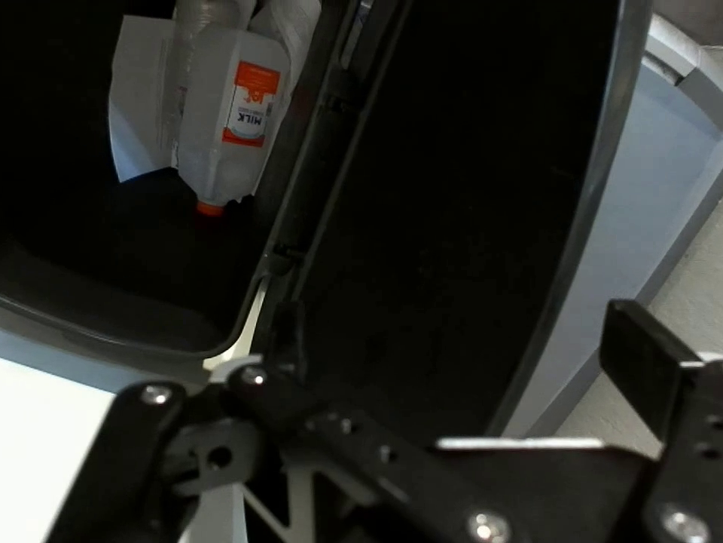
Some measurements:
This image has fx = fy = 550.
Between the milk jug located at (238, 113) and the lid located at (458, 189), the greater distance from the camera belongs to the milk jug.
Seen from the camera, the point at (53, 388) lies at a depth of 488 millimeters.
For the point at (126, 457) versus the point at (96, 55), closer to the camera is the point at (126, 457).
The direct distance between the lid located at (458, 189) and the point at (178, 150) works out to 571 millimeters.
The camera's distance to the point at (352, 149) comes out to 438 millimeters.
